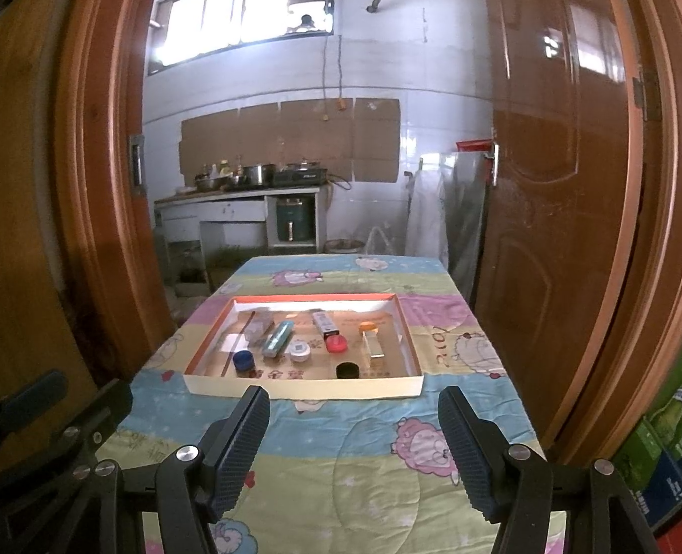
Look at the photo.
Find the depth of point (x=192, y=325).
Answer:
51.1 cm.
In this picture, how far from the camera is point (x=412, y=330)?
Answer:
48.8 cm.
What distance is there between point (x=187, y=381) and point (x=427, y=148)?
Answer:
226.5 cm.
Range to point (x=397, y=152)?
Answer:
216.0 cm.
